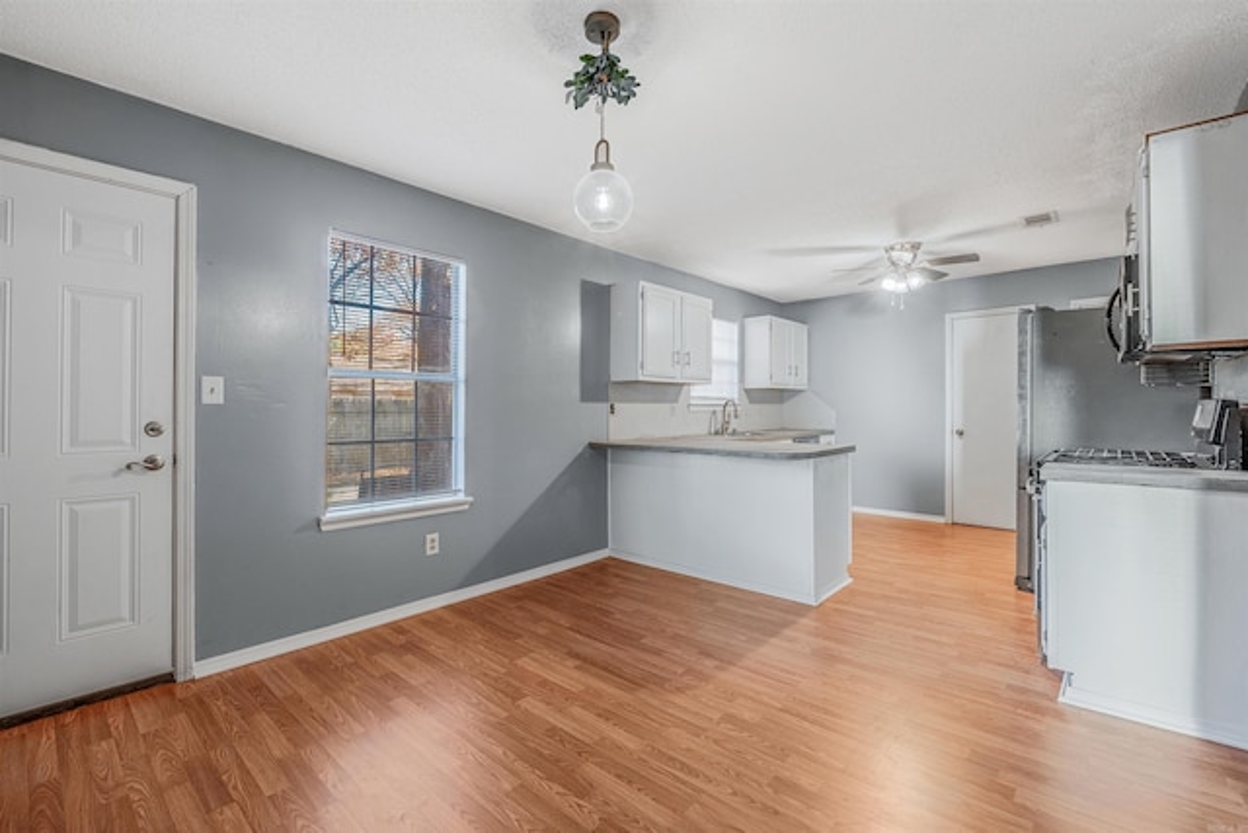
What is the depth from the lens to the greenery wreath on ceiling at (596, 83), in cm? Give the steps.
Opposite edges: (563, 84), (640, 84)
Actual size across the view: about 25.8 cm
Size in the image = 640 - 563 = 77 px
Focal length: about 550 px
Distance = focal length * actual size / size in the image = 550 * 25.8 / 77 = 184.3 cm
